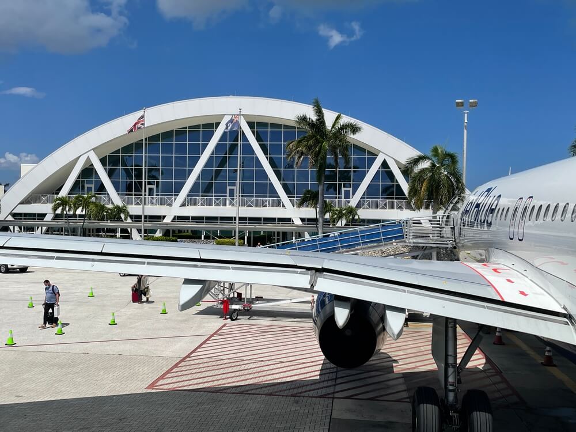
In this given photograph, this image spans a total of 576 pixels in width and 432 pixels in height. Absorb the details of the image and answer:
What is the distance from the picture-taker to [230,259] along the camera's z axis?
6324mm

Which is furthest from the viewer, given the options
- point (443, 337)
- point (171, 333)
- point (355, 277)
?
point (171, 333)

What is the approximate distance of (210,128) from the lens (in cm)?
5581

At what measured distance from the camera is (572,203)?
662cm

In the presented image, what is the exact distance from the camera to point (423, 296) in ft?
20.7

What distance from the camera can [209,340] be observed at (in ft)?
50.5

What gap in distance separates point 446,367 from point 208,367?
6.54 metres

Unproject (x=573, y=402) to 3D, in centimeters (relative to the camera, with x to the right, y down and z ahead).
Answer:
(573, 374, 1041)

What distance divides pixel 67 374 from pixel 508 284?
31.4ft

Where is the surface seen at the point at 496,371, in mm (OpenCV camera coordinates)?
(5071, 3770, 12633)

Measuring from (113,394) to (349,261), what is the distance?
6222 mm

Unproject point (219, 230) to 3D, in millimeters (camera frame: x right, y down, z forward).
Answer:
(-6901, 1427, 52594)

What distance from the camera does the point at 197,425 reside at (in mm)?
8977

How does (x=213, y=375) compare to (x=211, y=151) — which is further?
(x=211, y=151)

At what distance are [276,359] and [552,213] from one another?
8.29m

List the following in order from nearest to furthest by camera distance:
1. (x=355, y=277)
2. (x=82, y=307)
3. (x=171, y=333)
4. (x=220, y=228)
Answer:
(x=355, y=277) → (x=171, y=333) → (x=82, y=307) → (x=220, y=228)

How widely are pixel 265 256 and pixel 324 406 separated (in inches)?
186

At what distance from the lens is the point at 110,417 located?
30.4 feet

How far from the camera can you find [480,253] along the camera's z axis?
11.7m

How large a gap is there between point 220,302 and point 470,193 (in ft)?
33.9

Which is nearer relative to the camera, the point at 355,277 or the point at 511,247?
the point at 355,277

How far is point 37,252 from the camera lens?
6.02 m

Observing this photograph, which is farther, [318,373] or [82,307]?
[82,307]
